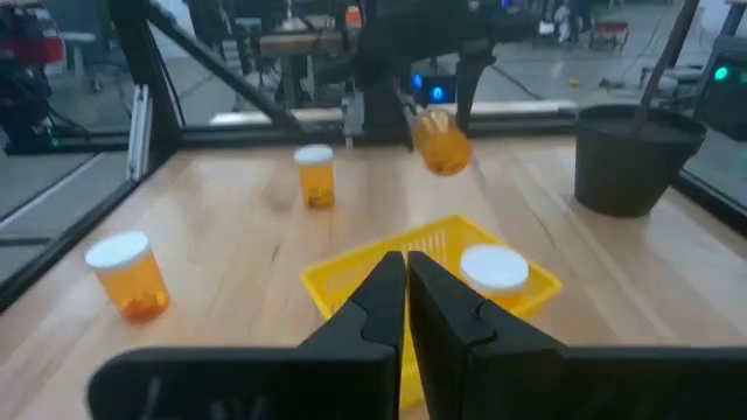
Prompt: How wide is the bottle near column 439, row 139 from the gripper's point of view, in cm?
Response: 3.9 centimetres.

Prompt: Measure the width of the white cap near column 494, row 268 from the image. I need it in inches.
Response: 1.8 inches.

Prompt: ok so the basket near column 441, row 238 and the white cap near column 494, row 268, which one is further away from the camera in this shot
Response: The basket.

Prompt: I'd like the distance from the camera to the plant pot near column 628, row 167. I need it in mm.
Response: 384 millimetres.

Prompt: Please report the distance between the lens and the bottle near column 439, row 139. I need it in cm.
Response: 31.9 centimetres.

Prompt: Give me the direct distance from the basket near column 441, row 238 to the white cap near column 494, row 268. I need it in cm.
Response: 8.0 centimetres.

